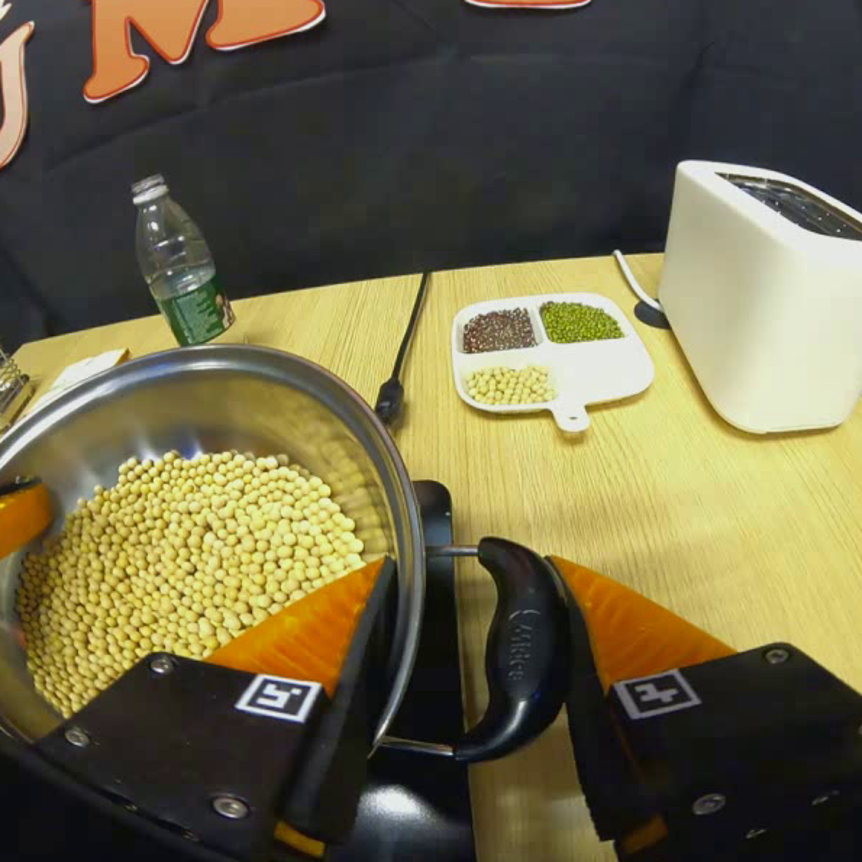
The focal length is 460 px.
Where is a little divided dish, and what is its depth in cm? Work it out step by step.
Pixel: (597, 371)
Endpoints: (454, 370), (649, 357)
Size in pixels = sqrt((649 - 454)^2 + (370 - 357)^2) = 195 px
Physical size: about 15.4 cm
Depth = focal length * physical size / size in pixels = 460 * 15.4 / 195 = 36.3 cm
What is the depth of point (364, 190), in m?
0.53
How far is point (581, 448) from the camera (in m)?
0.29
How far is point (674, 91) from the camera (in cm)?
43.6
